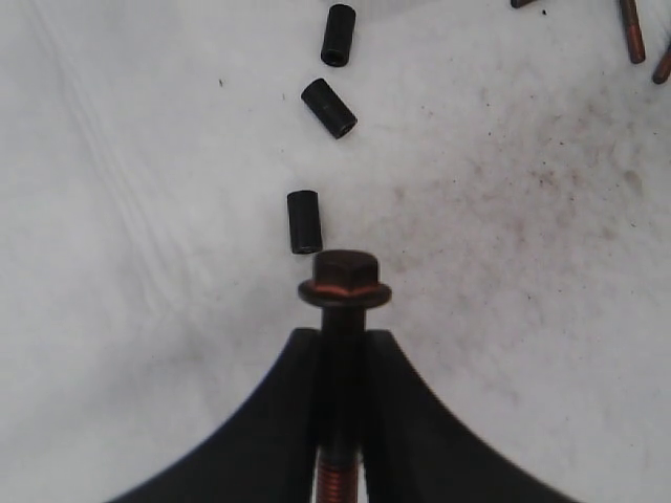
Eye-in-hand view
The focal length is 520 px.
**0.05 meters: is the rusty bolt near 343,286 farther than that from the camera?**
Yes

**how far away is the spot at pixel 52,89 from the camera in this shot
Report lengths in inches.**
Somewhere near 11.5 inches.

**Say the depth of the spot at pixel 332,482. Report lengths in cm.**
That's 11.6 centimeters.

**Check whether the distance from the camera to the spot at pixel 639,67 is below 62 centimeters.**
Yes

